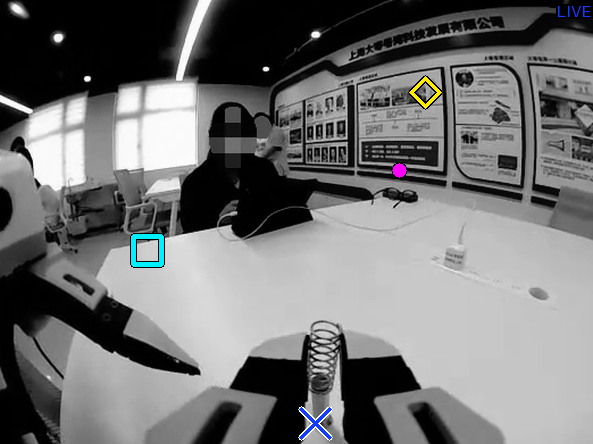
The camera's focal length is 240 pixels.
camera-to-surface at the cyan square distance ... 49.0 centimeters
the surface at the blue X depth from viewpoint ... 13.2 centimeters
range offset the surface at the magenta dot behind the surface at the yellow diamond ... 53.0 centimeters
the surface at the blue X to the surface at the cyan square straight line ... 52.1 centimeters
